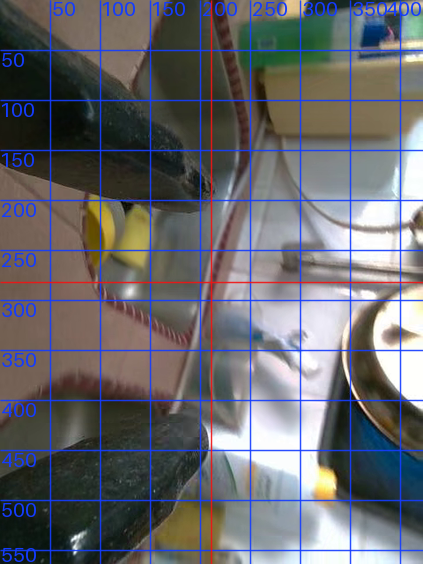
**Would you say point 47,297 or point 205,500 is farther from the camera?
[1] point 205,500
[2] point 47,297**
1

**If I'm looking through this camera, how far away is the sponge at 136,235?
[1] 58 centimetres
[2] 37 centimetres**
1

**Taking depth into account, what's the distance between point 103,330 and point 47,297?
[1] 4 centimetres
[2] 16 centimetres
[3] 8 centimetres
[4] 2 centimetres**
3

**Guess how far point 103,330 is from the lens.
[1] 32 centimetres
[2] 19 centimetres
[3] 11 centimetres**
1

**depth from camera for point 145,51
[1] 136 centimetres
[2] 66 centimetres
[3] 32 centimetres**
3

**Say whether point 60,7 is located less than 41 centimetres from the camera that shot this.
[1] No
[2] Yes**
2

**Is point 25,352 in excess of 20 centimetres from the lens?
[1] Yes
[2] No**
1

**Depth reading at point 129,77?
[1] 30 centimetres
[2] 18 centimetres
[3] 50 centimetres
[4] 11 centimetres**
1

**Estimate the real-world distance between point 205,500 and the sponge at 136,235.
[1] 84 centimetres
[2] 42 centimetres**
2

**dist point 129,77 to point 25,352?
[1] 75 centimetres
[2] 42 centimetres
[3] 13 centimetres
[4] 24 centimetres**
4

